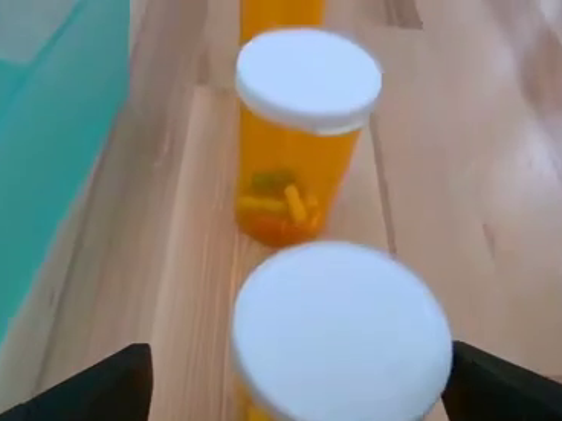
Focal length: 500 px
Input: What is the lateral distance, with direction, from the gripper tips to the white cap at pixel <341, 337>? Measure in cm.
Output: 0.7 cm to the right
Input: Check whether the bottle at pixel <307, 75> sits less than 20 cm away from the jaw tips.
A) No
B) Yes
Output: B)
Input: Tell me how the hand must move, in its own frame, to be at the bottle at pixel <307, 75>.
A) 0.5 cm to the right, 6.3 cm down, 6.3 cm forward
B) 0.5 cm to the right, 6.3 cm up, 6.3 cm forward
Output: B)
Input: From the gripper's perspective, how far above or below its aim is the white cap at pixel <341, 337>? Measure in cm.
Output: 1.1 cm up
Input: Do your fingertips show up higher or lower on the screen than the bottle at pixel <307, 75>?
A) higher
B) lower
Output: B)
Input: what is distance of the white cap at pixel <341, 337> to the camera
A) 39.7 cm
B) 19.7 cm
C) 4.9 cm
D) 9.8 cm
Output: D)
